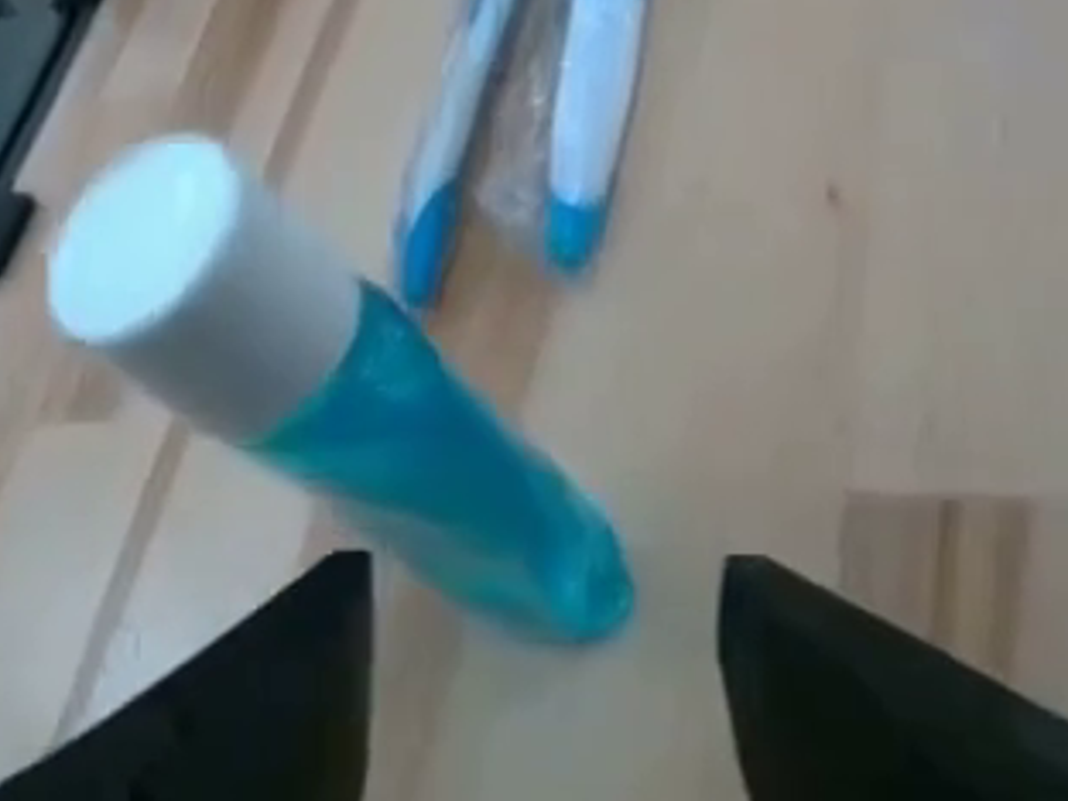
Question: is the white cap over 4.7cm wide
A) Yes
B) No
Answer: B

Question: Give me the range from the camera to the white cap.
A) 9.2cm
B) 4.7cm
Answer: A

